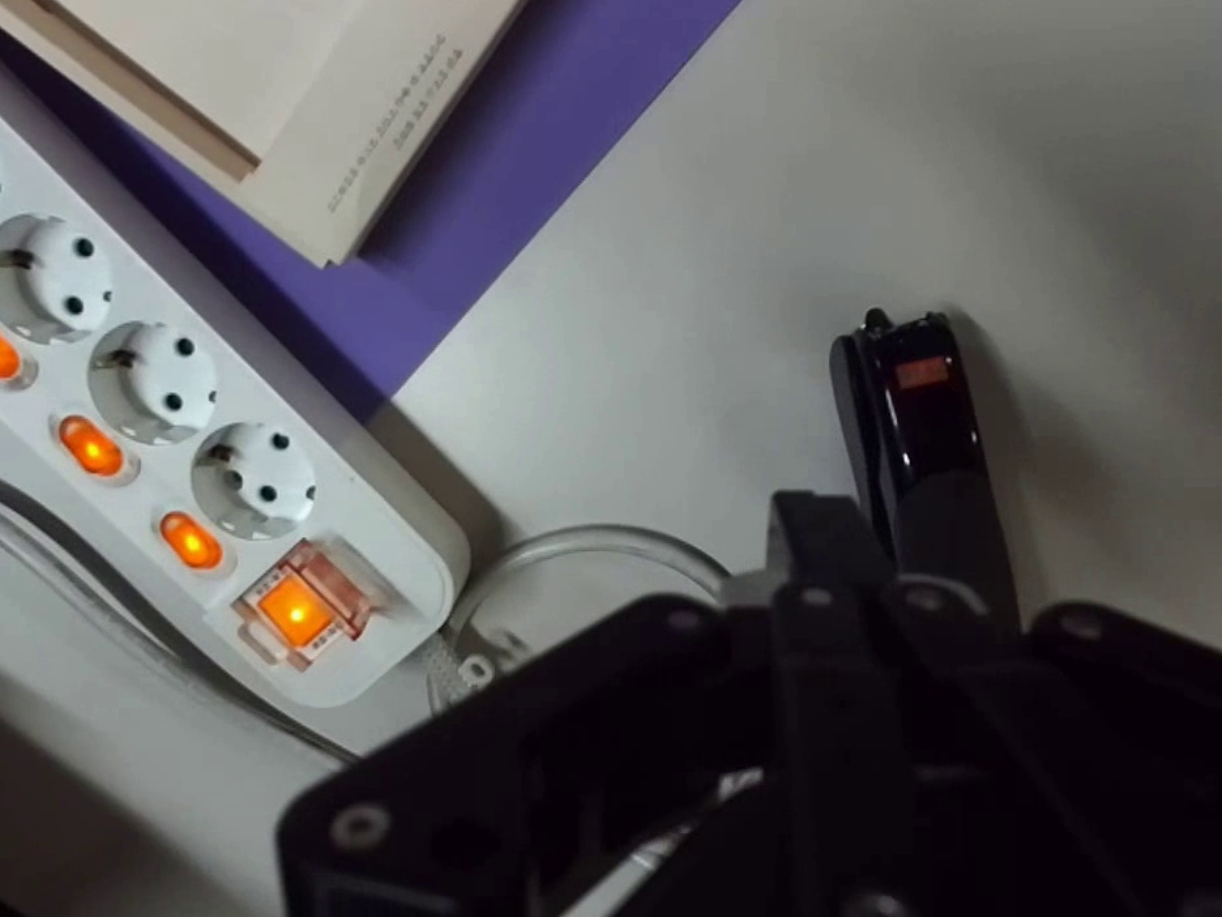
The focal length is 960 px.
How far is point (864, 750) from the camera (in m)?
0.090
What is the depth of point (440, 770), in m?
0.092
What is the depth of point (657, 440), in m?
0.345
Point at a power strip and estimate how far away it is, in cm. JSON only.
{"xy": [283, 542], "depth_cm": 30.8}
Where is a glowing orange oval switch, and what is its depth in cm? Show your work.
Position in the image: (197, 549)
Edge pixels: (164, 515), (215, 566)
Size in the image = sqrt((215 - 164)^2 + (566 - 515)^2) = 72 px
True size: about 2.3 cm
Distance from the camera = focal length * true size / size in the image = 960 * 2.3 / 72 = 30.7 cm
